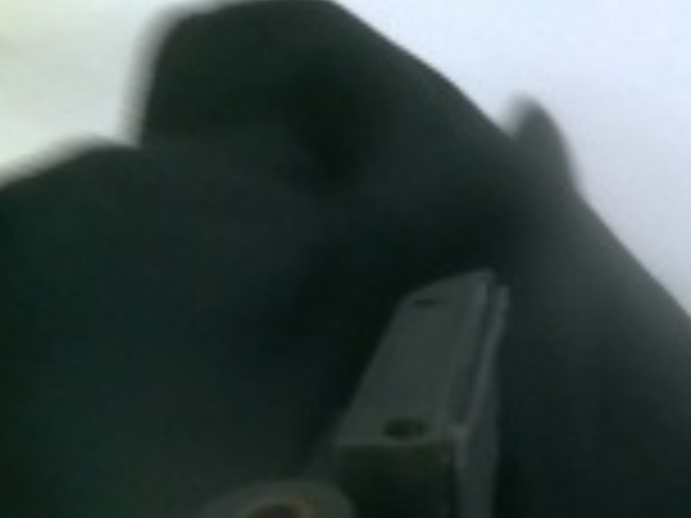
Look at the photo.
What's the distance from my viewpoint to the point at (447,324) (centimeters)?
10 cm
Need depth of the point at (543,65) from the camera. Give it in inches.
13 in
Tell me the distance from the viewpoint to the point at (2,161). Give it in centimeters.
32 cm
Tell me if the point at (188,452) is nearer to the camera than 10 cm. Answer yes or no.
no
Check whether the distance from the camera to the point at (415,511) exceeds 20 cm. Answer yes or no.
no
